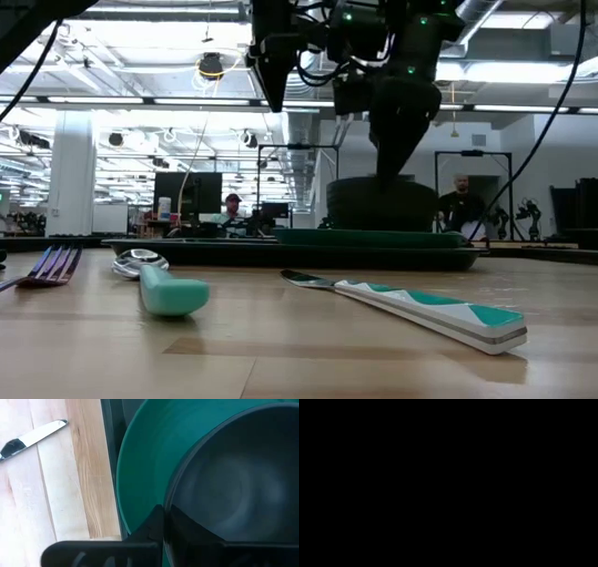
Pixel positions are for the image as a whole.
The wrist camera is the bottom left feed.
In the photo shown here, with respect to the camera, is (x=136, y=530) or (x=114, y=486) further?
(x=114, y=486)

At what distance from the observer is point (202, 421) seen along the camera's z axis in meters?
0.185

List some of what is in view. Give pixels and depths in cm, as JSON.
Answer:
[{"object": "dark grey bowl", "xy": [224, 487], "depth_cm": 14.3}]

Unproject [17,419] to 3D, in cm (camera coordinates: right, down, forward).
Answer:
(-16.5, -8.0, 18.9)

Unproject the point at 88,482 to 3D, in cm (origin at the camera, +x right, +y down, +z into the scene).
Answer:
(-7.9, -0.1, 19.6)

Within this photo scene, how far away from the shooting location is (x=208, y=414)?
0.184 m

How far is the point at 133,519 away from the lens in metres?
0.171

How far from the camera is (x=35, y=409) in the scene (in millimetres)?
188

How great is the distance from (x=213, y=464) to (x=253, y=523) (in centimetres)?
7.0

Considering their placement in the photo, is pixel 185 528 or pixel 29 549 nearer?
pixel 185 528

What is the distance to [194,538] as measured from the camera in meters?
0.061

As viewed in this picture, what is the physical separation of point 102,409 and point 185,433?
10.1 centimetres

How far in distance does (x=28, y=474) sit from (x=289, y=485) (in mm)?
286

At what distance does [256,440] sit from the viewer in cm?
12.5

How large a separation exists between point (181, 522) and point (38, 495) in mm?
199

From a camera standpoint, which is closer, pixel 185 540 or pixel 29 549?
pixel 185 540

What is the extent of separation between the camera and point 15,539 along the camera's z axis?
0.651ft

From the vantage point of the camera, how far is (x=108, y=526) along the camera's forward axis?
0.655ft
